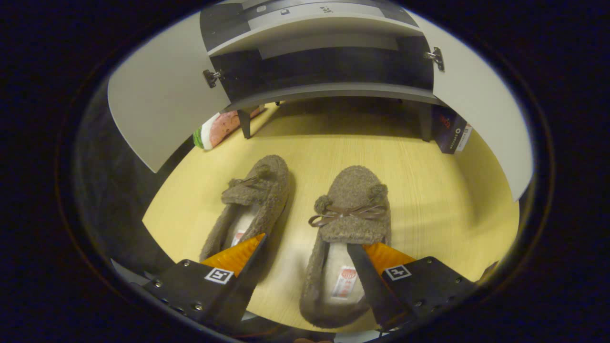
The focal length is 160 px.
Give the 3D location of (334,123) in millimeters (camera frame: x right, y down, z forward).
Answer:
(72, -147, 363)

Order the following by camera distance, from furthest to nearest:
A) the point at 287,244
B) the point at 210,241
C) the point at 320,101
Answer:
the point at 320,101
the point at 287,244
the point at 210,241

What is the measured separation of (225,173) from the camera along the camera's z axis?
1.071 feet

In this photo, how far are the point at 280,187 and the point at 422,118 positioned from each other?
1.031ft

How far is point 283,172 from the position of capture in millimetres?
221

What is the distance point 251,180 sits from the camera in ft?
0.591

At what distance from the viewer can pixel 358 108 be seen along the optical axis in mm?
399

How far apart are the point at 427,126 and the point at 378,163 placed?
160mm

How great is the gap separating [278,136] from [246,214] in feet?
0.812

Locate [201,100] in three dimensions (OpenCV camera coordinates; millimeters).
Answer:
(-219, -177, 230)

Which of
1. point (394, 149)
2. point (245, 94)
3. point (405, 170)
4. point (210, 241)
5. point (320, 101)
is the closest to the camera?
point (210, 241)

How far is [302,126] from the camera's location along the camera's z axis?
38.5 centimetres

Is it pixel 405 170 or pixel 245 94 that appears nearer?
pixel 405 170

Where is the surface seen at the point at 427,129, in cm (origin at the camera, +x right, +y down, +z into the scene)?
(25.9, -11.0, 23.8)

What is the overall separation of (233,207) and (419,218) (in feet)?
0.866

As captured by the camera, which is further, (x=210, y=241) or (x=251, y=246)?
(x=210, y=241)

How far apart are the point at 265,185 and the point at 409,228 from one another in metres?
0.206

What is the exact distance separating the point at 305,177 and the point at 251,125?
32.7 cm

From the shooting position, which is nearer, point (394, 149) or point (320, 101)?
point (394, 149)

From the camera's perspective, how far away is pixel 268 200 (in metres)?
0.182

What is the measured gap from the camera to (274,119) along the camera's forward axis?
1.482 ft

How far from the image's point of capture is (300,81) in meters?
0.329

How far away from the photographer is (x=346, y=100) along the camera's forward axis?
45.4 centimetres
